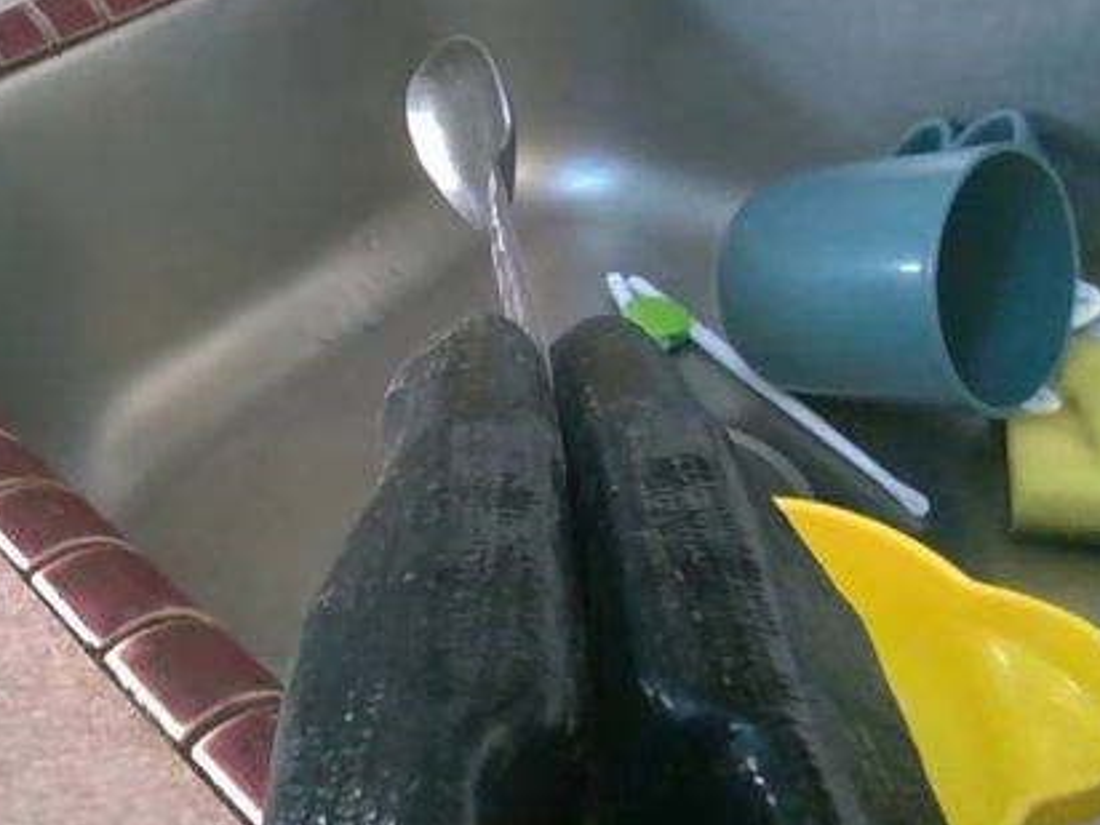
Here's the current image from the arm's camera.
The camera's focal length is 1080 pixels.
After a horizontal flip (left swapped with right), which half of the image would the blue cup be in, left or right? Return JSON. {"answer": "left"}
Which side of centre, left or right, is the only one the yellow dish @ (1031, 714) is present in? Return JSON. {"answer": "right"}
